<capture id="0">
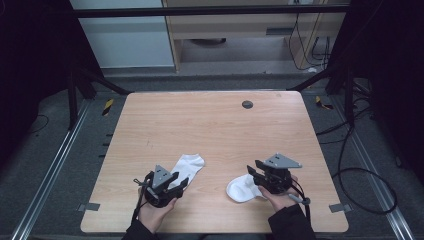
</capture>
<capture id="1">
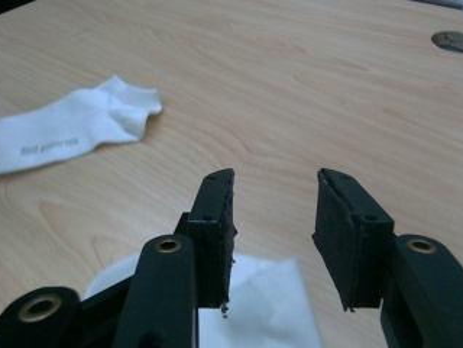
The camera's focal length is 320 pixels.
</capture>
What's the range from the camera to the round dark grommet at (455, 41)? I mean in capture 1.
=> ~0.333 m
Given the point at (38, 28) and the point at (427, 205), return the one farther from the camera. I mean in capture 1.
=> the point at (38, 28)
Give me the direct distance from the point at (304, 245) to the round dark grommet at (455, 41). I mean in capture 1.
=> ~0.313 m
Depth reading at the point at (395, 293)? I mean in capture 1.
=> ~0.066 m
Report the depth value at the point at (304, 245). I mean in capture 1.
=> ~0.193 m
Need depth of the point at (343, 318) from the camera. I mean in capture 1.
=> ~0.164 m
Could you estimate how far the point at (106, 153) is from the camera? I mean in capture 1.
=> ~0.261 m
